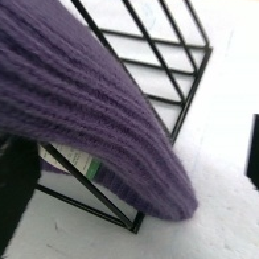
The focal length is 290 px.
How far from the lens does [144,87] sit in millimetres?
227

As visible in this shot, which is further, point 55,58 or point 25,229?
point 25,229

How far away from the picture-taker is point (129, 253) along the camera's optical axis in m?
0.159

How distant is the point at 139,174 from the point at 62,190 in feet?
0.279

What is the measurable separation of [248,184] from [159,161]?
8.6cm

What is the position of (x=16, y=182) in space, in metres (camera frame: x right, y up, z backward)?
(-0.032, -0.015, -0.081)

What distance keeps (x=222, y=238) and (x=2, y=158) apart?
13.1 cm

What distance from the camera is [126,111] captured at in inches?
3.86

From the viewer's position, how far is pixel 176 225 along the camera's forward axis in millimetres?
166

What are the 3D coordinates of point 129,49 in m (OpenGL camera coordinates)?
(0.000, 0.071, -0.255)

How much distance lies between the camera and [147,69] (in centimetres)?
23.9

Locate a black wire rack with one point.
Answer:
(144, 62)

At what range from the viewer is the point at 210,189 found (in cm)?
17.6

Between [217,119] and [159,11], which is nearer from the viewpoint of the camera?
[217,119]

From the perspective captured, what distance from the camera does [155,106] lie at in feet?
0.713

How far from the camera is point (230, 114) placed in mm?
206

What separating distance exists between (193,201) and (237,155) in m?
0.053

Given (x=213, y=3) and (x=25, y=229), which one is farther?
(x=213, y=3)
